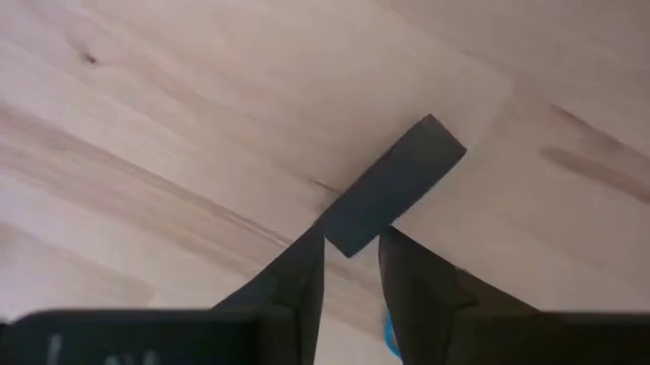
Operator: How much should the hand move up or down, in its own frame, to line up with the small black oblong block at 391,193, in cm? Just the number. Positive means down.
Robot: -1.2
Operator: how far is the small black oblong block at 391,193 off the gripper centerline, left or right, in cm? Just the number. Count right as positive.
Robot: +1.3
Operator: How far does the hand have to reach forward to get level with the small black oblong block at 391,193, in cm? Just the number.
Robot: 1.1
